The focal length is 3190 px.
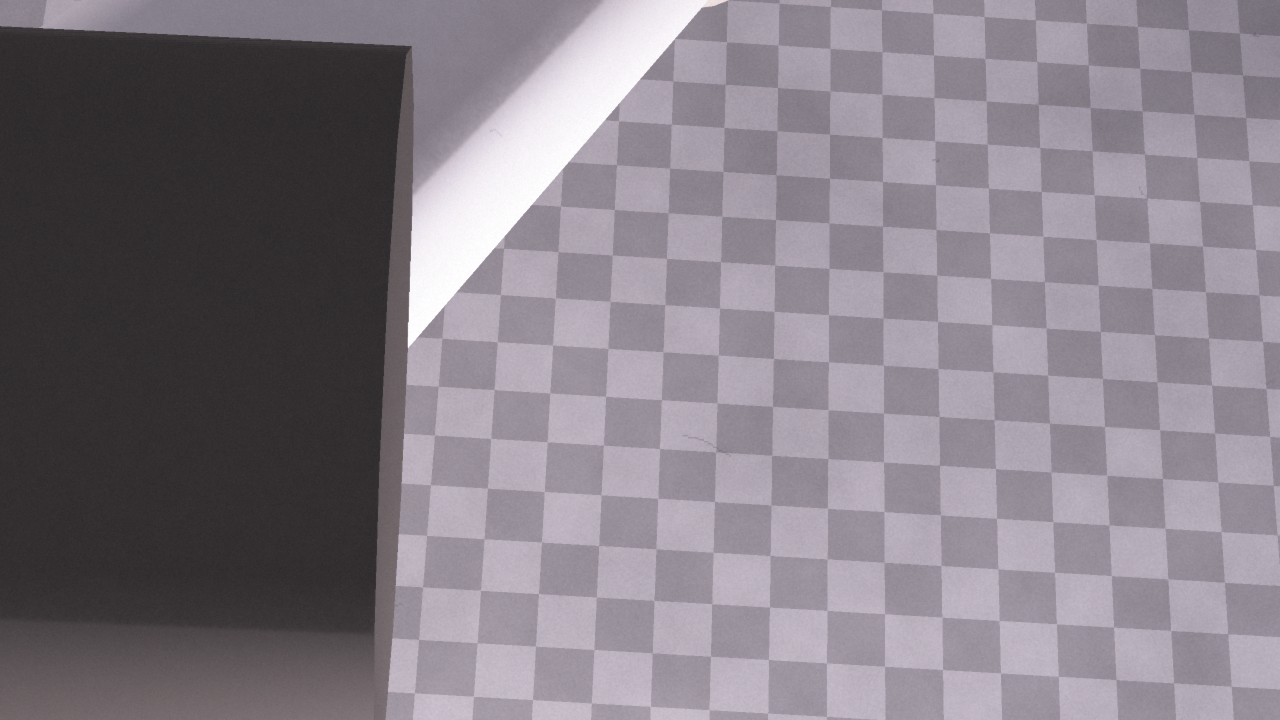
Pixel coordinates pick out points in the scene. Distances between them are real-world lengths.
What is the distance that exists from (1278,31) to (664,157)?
0.202 m

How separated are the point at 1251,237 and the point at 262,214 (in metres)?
0.757

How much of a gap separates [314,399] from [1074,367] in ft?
2.356

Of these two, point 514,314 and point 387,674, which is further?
point 514,314

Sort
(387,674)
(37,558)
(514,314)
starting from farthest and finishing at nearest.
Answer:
(514,314)
(387,674)
(37,558)

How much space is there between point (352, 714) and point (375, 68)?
0.051 metres

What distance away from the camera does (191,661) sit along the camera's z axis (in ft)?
0.795

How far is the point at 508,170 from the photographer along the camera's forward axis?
0.325 m

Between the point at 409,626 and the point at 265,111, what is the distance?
2.113ft

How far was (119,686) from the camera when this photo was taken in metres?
0.245

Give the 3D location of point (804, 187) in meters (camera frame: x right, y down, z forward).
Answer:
(0.050, -0.052, 0.964)

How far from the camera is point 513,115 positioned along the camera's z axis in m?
0.325

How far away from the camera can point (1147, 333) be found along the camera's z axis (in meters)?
0.945

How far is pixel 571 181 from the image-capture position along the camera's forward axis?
960mm

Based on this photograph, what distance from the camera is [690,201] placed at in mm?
958

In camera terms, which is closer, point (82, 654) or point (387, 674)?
point (82, 654)

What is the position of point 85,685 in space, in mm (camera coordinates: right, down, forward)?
(-42, 25, 244)

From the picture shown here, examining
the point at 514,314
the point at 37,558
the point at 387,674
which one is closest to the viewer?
the point at 37,558

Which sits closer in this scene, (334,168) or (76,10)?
(334,168)

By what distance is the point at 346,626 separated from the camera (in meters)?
0.240

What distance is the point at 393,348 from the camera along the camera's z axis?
255mm

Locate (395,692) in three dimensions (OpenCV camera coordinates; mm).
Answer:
(-67, 91, 871)

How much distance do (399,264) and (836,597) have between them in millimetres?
643
